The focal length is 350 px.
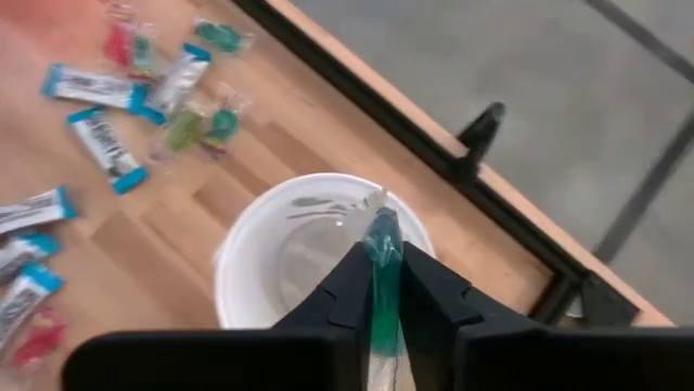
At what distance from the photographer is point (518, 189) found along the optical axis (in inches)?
50.46

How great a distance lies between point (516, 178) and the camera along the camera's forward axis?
1.288 m

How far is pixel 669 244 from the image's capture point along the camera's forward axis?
50.88 inches

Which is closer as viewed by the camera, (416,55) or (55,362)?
(55,362)

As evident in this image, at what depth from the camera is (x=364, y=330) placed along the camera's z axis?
0.077 meters

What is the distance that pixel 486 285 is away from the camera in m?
0.357

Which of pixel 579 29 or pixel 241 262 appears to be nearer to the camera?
pixel 241 262

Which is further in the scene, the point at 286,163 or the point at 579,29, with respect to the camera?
the point at 579,29

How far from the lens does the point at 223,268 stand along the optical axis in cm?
23.3

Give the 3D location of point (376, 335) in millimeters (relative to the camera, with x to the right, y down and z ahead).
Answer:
(6, 39, 99)

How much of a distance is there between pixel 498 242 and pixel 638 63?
1.559 metres

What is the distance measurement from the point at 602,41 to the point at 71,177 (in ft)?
5.840

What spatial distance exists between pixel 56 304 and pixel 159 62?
25.6cm

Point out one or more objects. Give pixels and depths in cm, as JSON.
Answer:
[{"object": "round white plastic cup", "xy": [260, 272], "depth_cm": 31.5}]

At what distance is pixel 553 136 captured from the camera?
1328mm

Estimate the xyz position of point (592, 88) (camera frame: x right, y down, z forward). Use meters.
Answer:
(0.937, -0.422, 1.376)

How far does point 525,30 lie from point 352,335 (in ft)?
5.419

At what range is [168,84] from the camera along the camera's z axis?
1.133 feet
